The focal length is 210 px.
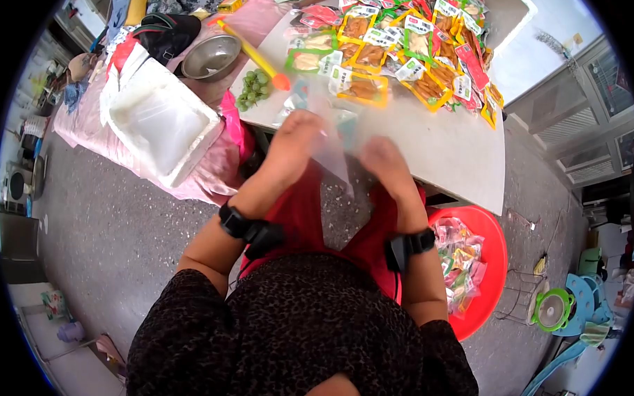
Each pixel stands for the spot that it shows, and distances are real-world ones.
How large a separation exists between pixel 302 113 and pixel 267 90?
0.791 ft

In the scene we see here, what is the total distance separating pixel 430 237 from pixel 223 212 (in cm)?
32.1

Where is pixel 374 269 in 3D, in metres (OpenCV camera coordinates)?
(0.126, 0.157, 0.441)

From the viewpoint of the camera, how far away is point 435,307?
29.2 cm

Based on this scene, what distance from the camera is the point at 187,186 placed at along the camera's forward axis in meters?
0.48

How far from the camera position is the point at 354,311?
0.758ft

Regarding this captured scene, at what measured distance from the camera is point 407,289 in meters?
0.32

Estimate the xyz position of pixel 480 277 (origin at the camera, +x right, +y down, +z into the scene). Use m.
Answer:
(0.842, 0.408, 0.799)

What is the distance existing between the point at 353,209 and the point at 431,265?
0.59 meters

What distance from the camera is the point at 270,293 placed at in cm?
22.4

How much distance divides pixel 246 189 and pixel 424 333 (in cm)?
31.2

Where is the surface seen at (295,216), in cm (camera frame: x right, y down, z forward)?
(-4.6, 3.9, 44.9)

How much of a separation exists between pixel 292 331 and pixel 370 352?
0.09 meters

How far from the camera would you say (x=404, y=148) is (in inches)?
17.45

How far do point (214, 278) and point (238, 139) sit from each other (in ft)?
1.06

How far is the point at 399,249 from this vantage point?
12.12 inches

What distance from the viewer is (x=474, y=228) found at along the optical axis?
34.88 inches

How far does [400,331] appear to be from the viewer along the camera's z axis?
0.692ft
